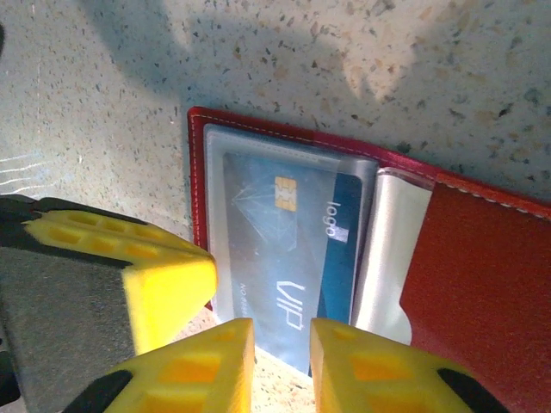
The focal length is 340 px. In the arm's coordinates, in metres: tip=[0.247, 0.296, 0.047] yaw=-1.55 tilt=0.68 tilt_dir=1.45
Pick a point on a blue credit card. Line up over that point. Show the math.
Blue credit card: at (294, 214)
Where the gripper would land: (331, 290)
Offset right in the image ≈ -0.014 m
Offset up in the image ≈ 0.024 m
Image right, in the arm's axes = (cos(yaw), sin(yaw)) = (cos(-1.55), sin(-1.55)) = (0.021, -1.000)
Image up, in the arm's axes = (-sin(yaw), cos(yaw)) = (1.000, 0.021)
Move = offset right × image right + offset up × image up = -0.014 × (0.021, -1.000) + 0.024 × (1.000, 0.021) = (0.024, 0.015) m
New position = tip + move = (0.247, 0.296) + (0.024, 0.015) = (0.271, 0.311) m
Distance to move = √(0.024² + 0.015²) = 0.028 m
Lined up before moving (within 0.02 m)? 0.028 ≥ 0.02, so no
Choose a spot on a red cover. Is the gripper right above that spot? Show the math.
Red cover: at (477, 297)
Where the gripper would land: (331, 290)
Offset right in the image ≈ 0.041 m
Offset up in the image ≈ 0.013 m (as if seen from straight overhead; perspective puts the point's pixel below the landing spot)
Image right, in the arm's axes = (cos(yaw), sin(yaw)) = (cos(-1.55), sin(-1.55)) = (0.021, -1.000)
Image up, in the arm's axes = (-sin(yaw), cos(yaw)) = (1.000, 0.021)
Move = offset right × image right + offset up × image up = 0.041 × (0.021, -1.000) + 0.013 × (1.000, 0.021) = (0.014, -0.041) m
New position = tip + move = (0.247, 0.296) + (0.014, -0.041) = (0.261, 0.255) m
Distance to move = √(0.014² + (-0.041)²) = 0.043 m
Lined up (within 0.02 m)? 0.043 ≥ 0.02, so no
